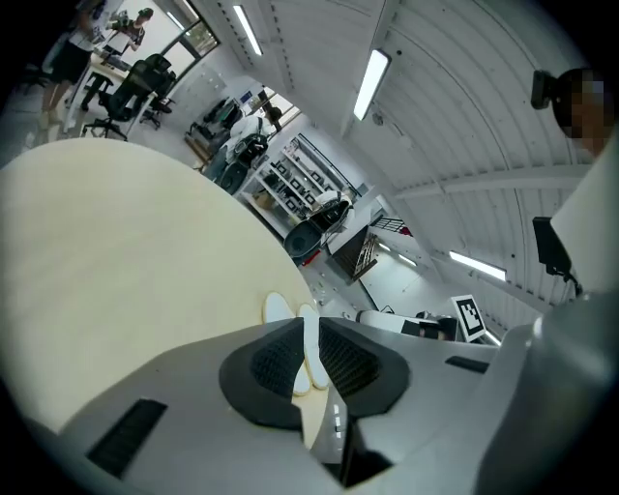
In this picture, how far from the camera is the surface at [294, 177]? 3.01 meters.
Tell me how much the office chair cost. I can't tell the chair's price from a photo.
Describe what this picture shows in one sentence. A wide, tilted view from a gripper shows its dark jaws near some pale, rounded flat pieces at a large cream-colored table, with a bright workspace of shelves, chairs and people behind.
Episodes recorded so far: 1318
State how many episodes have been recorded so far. So far, 1318 episodes have been recorded.
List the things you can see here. I can see a gripper, a pale round-edged table, flat whitish pieces, office chairs, shelves, ceiling lights, people and a black-and-white square marker.
